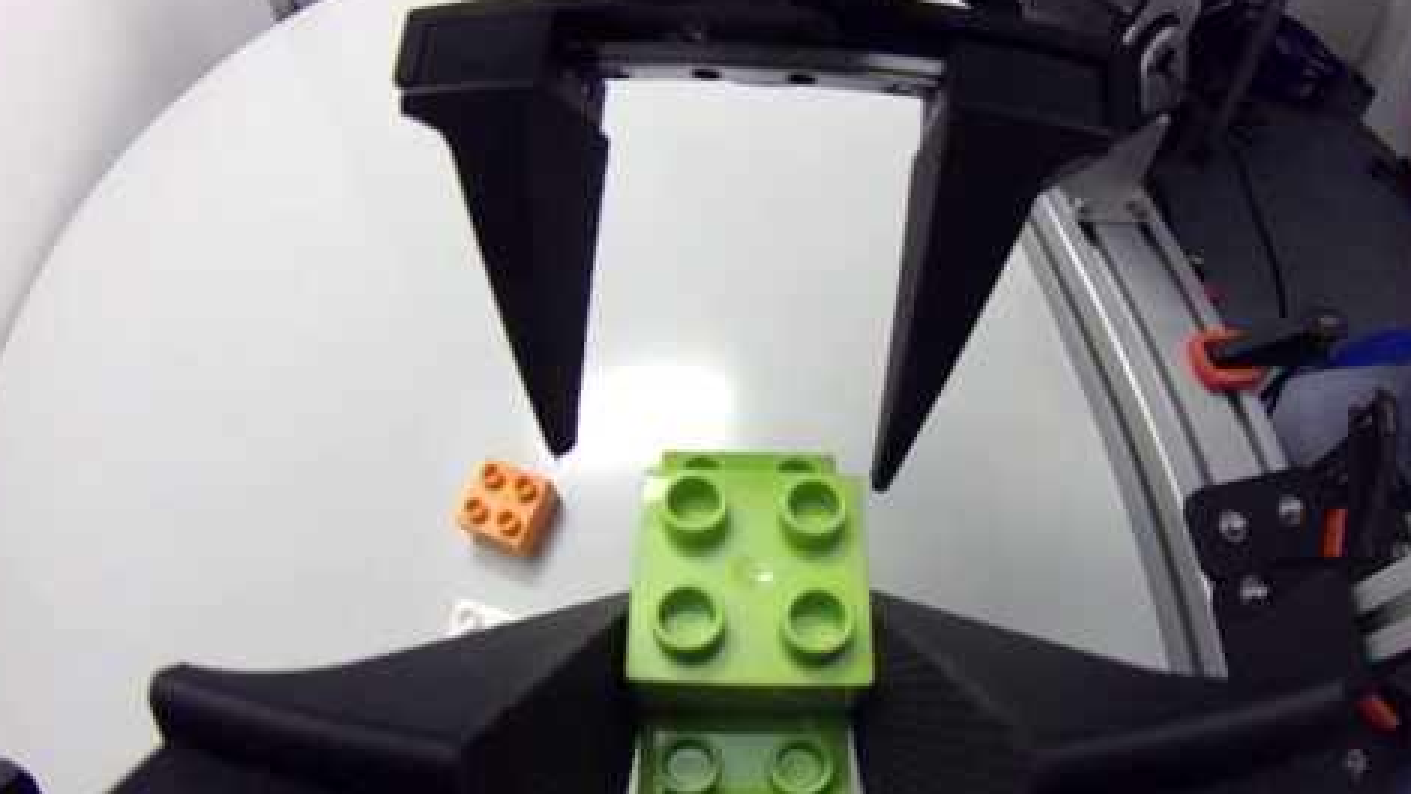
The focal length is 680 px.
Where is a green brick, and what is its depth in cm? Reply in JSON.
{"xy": [750, 621], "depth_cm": 8.6}
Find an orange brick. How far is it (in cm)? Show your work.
Pixel: (510, 504)
Edge pixels: (490, 545), (524, 471)
Size in the image = sqrt((524 - 490)^2 + (545 - 471)^2) = 81 px
True size ≈ 3.3 cm
Depth = focal length * true size / size in the image = 680 * 3.3 / 81 = 27.7 cm
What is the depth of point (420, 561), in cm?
26.9
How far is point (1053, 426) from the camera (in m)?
0.297
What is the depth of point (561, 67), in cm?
12.0
